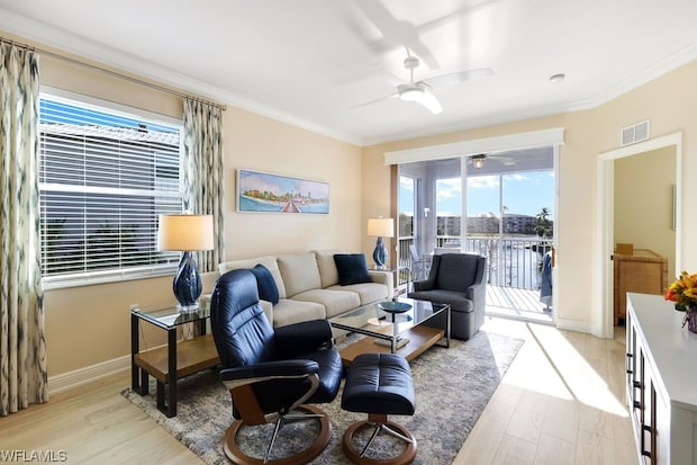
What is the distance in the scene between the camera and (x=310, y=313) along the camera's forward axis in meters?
3.25

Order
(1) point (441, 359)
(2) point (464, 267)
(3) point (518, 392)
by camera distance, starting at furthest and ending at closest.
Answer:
(2) point (464, 267) → (1) point (441, 359) → (3) point (518, 392)

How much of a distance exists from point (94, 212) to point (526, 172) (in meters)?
5.08

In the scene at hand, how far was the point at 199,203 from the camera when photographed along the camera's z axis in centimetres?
334

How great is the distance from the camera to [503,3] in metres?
2.09

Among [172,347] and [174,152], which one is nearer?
[172,347]

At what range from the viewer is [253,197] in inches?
156

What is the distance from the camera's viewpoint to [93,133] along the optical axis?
2.77 metres

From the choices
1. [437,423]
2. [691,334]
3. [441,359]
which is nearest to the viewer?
[691,334]

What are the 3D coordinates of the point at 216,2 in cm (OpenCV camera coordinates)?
(-88, -152, 212)

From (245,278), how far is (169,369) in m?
0.83

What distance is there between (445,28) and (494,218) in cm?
326

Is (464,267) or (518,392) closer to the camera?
(518,392)

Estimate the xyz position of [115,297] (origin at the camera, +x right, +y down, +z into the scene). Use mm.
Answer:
(-2079, 580, 2875)

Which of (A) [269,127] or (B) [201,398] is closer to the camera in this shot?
(B) [201,398]

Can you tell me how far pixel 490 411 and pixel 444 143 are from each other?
370cm

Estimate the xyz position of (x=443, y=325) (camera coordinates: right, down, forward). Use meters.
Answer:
(1.06, 1.04, 3.61)

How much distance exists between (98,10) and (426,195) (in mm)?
4786

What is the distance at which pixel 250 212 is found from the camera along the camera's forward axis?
396cm

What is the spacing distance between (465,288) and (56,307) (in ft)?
13.2

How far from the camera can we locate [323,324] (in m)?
2.33

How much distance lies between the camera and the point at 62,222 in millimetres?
2609

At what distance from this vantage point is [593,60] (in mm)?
2864
